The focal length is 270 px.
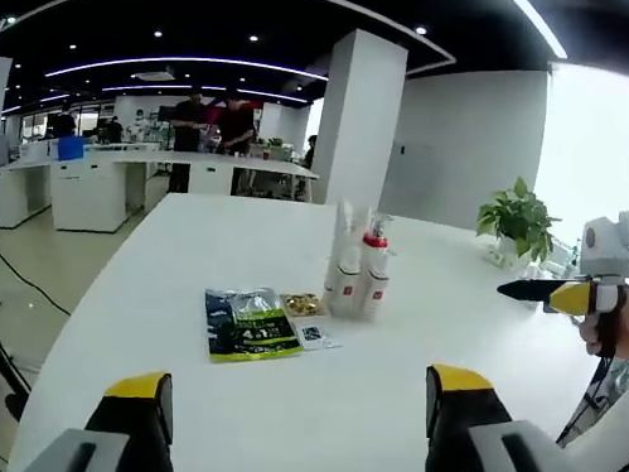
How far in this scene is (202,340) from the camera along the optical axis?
304 mm

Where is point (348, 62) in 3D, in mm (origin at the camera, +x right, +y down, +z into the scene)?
(400, -1891, 2444)

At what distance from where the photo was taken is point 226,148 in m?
3.144

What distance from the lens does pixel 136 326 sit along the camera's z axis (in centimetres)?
28.8

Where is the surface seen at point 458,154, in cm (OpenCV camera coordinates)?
(166.7, -95.4, 266.1)

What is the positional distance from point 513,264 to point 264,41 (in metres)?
4.444

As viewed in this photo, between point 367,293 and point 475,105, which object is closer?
point 367,293

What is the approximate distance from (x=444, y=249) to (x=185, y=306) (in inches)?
35.97

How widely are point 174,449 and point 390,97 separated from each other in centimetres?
317.1

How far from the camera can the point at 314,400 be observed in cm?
25.5

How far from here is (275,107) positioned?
528.4 centimetres

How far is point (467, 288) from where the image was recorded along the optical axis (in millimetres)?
632

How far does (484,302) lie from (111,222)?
2.780 meters

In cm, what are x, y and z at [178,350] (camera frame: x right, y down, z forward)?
(-16.7, 14.0, 27.6)

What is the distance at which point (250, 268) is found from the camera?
1.699ft

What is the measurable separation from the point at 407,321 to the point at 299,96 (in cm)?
586.4

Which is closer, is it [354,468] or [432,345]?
[354,468]

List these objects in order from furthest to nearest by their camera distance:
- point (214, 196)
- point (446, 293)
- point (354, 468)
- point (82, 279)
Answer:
1. point (82, 279)
2. point (214, 196)
3. point (446, 293)
4. point (354, 468)

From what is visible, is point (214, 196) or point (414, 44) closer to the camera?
point (214, 196)

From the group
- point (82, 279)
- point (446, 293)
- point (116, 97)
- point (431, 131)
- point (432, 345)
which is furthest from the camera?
point (116, 97)

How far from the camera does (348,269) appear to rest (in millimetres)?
395

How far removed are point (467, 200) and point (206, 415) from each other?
300.0 cm

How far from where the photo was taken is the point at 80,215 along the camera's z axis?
182.6 centimetres
